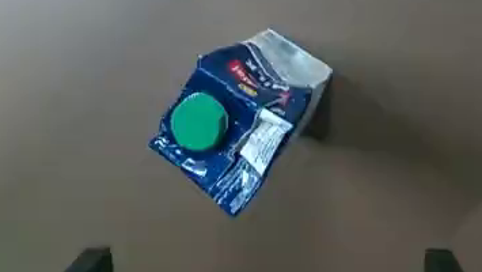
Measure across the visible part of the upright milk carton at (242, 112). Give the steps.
Actual span ≈ 7.0 cm
Edge pixels: (192, 75), (285, 144)
Apparent span = sqrt((285 - 192)^2 + (144 - 75)^2) = 116 px
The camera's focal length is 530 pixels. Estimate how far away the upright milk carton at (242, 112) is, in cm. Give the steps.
Depth = focal length * actual span / apparent span = 530 * 7.0 / 116 = 32.0 cm
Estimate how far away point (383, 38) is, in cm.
47.7
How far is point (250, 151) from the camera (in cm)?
30.8
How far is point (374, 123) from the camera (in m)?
0.486
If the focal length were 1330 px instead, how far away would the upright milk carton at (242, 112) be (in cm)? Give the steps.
Depth = focal length * actual span / apparent span = 1330 * 7.0 / 116 = 80.3 cm
